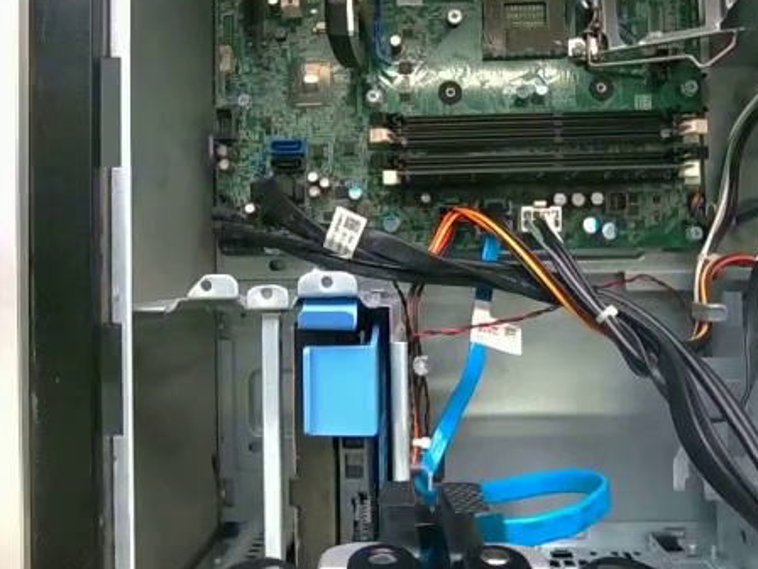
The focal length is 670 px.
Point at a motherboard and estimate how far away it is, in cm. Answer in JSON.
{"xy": [415, 68], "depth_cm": 34.0}
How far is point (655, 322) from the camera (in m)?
0.276
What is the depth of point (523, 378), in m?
0.350
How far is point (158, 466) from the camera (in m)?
0.265
